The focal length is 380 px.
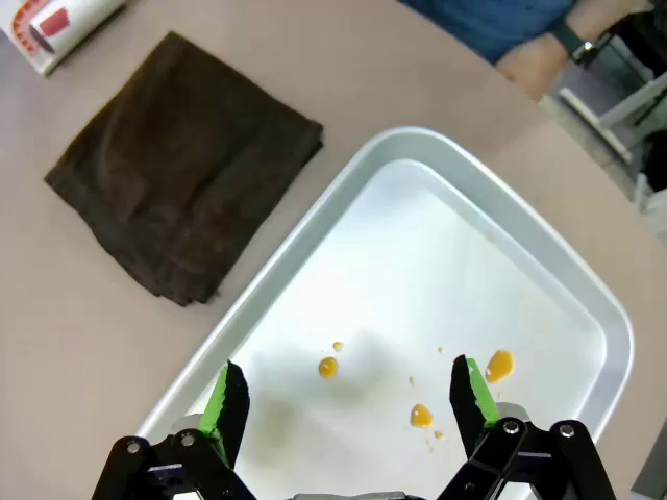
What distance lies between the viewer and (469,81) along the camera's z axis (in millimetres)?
303

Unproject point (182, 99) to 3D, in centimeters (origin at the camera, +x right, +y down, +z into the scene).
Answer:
(-11.3, -11.9, 25.3)

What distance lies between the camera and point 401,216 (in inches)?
10.53

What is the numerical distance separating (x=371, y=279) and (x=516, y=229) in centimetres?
12.3

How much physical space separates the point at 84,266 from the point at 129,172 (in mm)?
75

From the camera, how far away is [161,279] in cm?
22.9

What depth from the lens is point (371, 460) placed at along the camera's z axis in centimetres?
23.6

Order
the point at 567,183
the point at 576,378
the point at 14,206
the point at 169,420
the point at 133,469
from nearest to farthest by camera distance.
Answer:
1. the point at 133,469
2. the point at 169,420
3. the point at 14,206
4. the point at 576,378
5. the point at 567,183

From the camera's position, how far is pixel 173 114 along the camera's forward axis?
0.25 meters

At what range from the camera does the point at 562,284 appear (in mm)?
277

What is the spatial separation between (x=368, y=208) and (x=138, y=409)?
0.21 meters

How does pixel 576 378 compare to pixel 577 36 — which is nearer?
pixel 576 378

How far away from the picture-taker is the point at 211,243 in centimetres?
23.7

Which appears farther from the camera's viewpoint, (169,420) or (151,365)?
(151,365)

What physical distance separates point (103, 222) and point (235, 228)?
3.67 inches

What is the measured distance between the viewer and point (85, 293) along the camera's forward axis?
0.23m

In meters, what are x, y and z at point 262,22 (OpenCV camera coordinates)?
(-0.062, -0.207, 0.284)

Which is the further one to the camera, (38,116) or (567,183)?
(567,183)

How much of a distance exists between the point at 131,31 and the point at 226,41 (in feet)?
0.32

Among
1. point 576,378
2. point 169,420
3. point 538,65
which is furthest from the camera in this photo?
point 538,65

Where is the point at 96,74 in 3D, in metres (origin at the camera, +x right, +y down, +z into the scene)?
(-0.205, -0.159, 0.256)

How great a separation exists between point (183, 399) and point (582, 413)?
0.32m

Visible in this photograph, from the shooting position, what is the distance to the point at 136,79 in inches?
9.92
